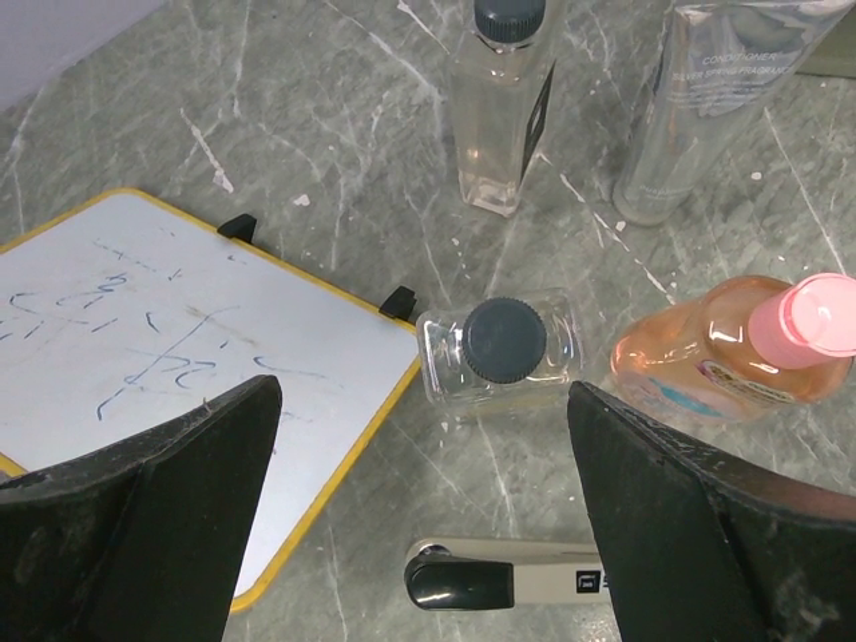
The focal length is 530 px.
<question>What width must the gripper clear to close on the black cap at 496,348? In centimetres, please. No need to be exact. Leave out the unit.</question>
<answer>3</answer>
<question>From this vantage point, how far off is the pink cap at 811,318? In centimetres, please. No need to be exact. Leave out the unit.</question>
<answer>18</answer>
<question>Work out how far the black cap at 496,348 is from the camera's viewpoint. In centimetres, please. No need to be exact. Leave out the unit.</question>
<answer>21</answer>
